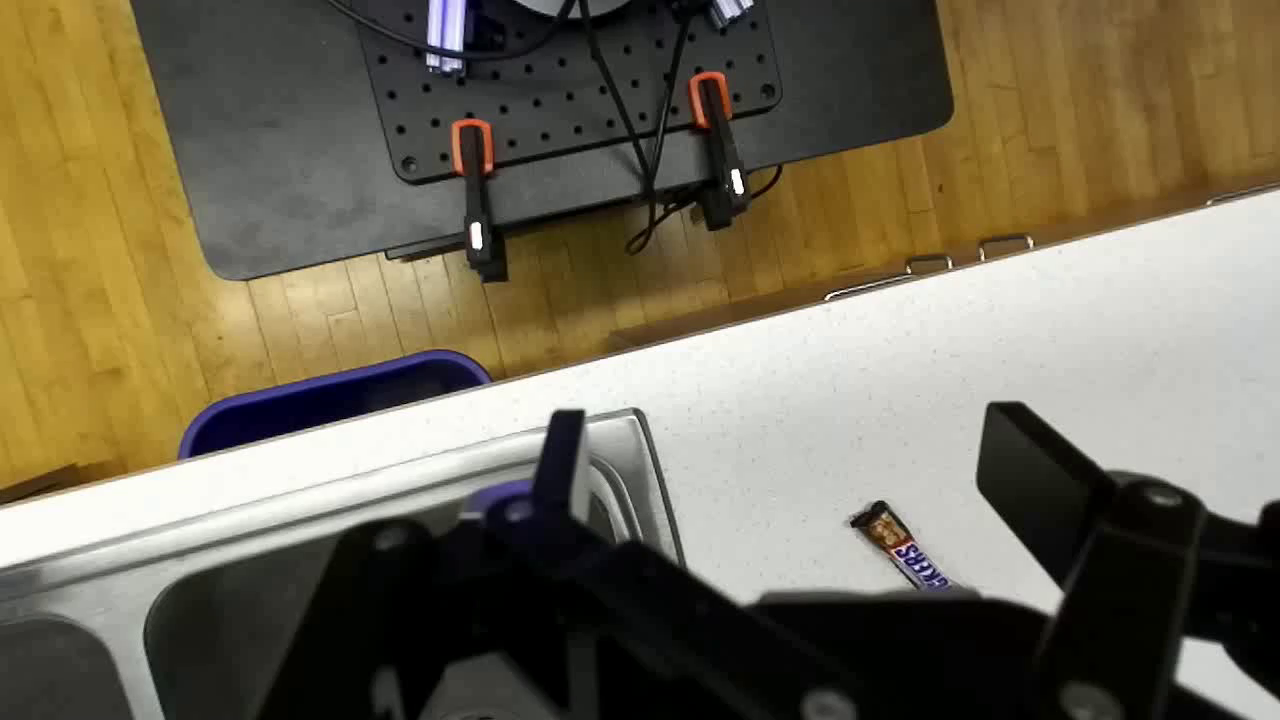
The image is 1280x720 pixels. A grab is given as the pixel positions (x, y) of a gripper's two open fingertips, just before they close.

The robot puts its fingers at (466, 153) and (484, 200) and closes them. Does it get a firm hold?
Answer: No

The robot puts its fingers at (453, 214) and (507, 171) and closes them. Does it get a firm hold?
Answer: Yes

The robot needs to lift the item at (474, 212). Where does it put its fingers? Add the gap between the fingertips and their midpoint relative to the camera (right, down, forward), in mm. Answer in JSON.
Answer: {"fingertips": [[455, 196], [500, 192]], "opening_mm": 33, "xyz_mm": [-126, -118, 546]}

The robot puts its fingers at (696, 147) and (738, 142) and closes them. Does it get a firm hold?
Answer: Yes

